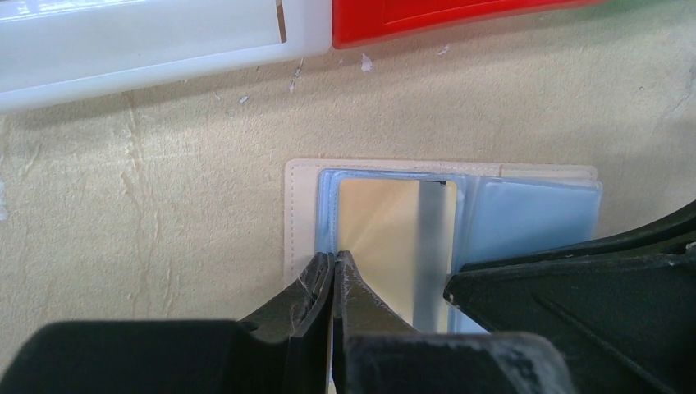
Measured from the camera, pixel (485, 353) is 1.2 inches away.
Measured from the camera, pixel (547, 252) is 5.9 inches away.
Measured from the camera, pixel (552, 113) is 6.9 inches away.
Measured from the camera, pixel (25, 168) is 5.0 inches away.
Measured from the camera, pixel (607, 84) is 7.1 inches away.
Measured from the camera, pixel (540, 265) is 5.3 inches away.
